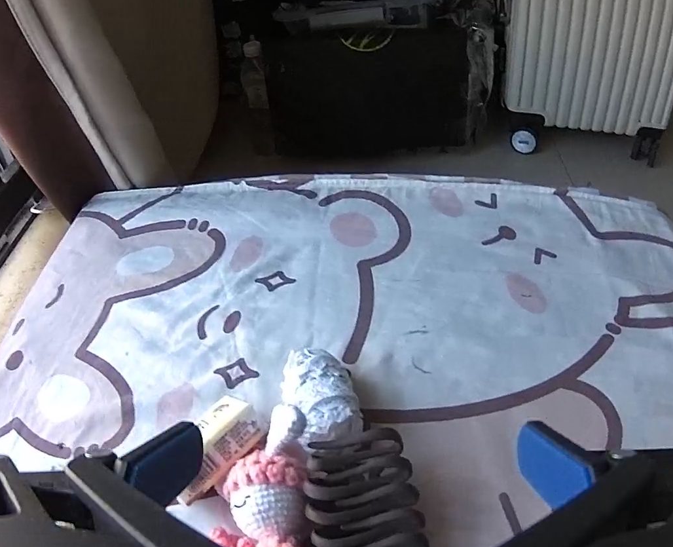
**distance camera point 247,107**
The estimated depth of point 247,107 from the camera is 85.3cm.

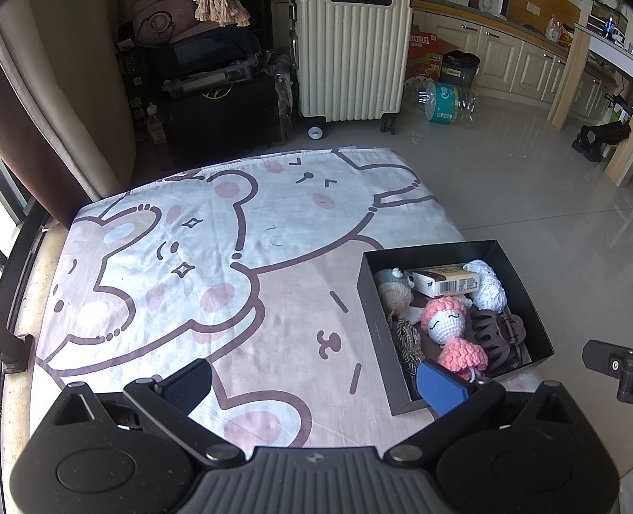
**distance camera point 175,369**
The estimated depth of point 175,369 from the camera is 32.8cm.

